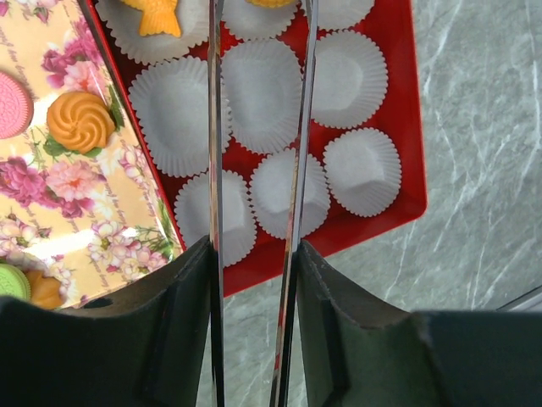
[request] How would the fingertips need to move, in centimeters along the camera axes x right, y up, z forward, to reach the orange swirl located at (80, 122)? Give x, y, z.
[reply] (-12.3, 7.4, 7.3)
